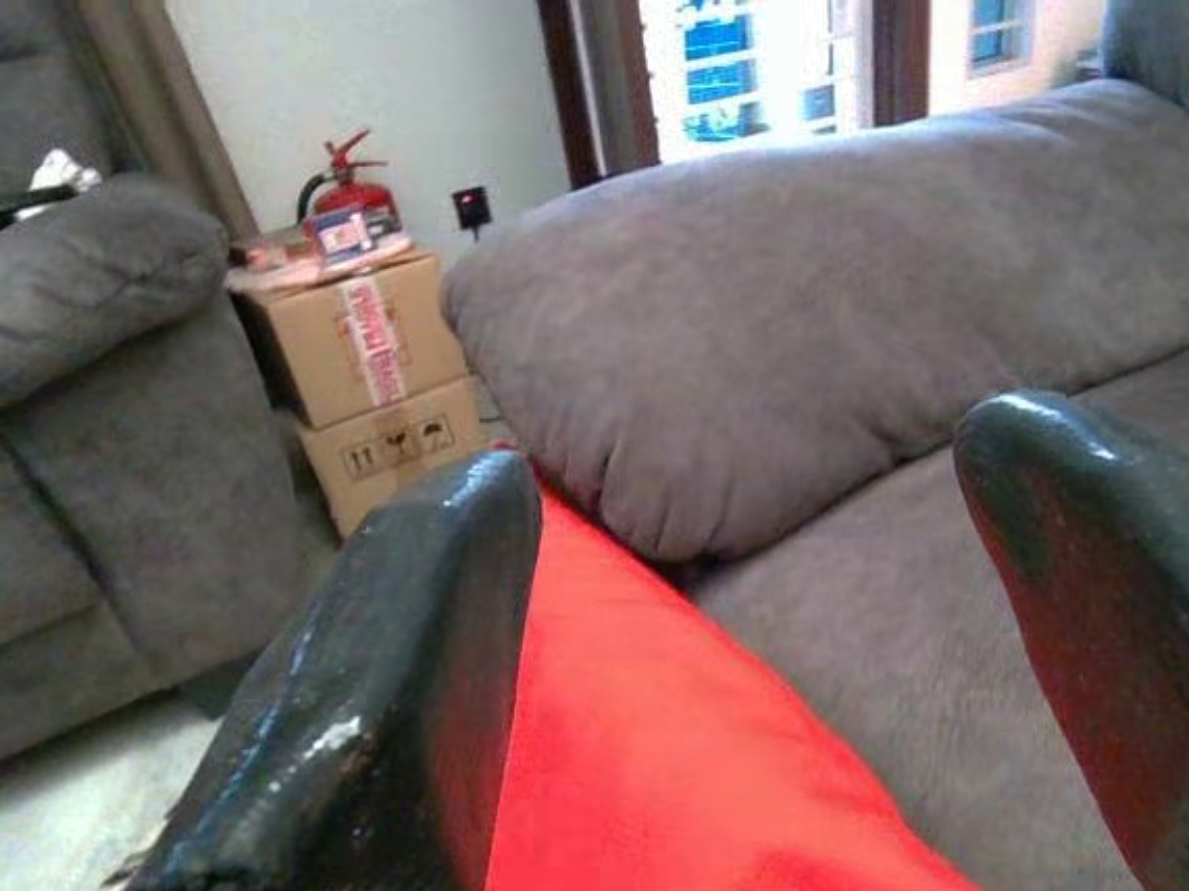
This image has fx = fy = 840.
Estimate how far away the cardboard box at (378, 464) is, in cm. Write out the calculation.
Real size: about 22.6 cm
Edges: (319, 482), (481, 435)
Size in pixels = sqrt((481 - 319)^2 + (482 - 435)^2) = 169 px
Depth = focal length * real size / size in pixels = 840 * 22.6 / 169 = 112.3 cm
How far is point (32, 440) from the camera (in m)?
0.803
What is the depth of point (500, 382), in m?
0.442
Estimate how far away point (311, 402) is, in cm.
108.0
